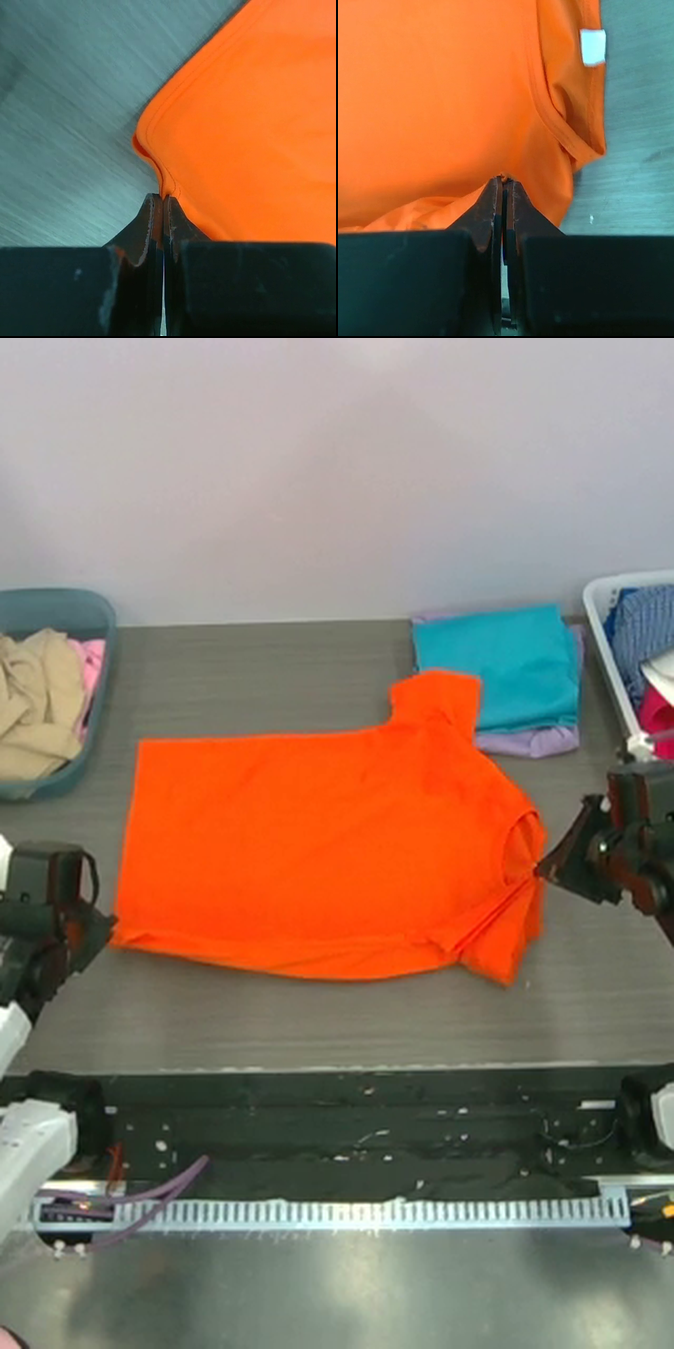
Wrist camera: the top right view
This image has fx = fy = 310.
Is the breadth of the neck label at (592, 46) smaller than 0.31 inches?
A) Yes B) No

B)

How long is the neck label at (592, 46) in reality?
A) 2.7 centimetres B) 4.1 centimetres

A)

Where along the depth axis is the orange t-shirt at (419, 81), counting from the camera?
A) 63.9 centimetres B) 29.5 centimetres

B)

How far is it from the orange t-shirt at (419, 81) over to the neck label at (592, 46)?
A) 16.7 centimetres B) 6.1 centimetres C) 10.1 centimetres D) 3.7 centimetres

A)

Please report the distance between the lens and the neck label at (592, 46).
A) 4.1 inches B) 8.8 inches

B)

